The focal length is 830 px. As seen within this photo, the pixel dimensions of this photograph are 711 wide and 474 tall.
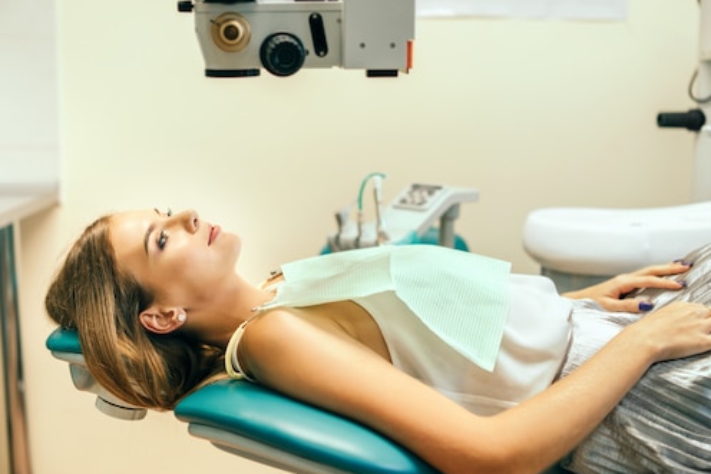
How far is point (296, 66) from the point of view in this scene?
1.07 m

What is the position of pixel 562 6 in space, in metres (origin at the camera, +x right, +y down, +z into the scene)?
(0.57, -0.64, 2.28)

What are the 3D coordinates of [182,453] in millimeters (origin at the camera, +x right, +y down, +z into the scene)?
(-505, 633, 2422)

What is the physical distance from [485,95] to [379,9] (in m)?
1.29

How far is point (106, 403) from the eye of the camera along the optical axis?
122 cm

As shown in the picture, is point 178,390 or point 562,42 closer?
point 178,390

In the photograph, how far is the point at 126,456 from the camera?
2.42 m

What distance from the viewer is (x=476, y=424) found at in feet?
3.17

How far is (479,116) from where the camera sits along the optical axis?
2.32 meters

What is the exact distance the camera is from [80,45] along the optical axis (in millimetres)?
2233

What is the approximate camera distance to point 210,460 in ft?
7.96

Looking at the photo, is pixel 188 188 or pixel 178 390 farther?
pixel 188 188

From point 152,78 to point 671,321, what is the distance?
1586mm

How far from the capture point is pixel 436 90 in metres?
2.30

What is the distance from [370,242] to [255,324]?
74 centimetres

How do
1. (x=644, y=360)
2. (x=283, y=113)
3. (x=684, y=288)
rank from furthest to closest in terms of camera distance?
(x=283, y=113) → (x=684, y=288) → (x=644, y=360)

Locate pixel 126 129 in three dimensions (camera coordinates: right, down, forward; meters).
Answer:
(-0.63, -0.30, 2.27)

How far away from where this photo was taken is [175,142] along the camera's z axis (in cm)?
228

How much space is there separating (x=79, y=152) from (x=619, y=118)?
4.98 ft

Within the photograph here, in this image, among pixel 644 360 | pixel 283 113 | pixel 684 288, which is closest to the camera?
pixel 644 360

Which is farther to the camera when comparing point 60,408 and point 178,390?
point 60,408

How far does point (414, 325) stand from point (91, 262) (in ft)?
1.66

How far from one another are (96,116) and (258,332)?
1.39 meters
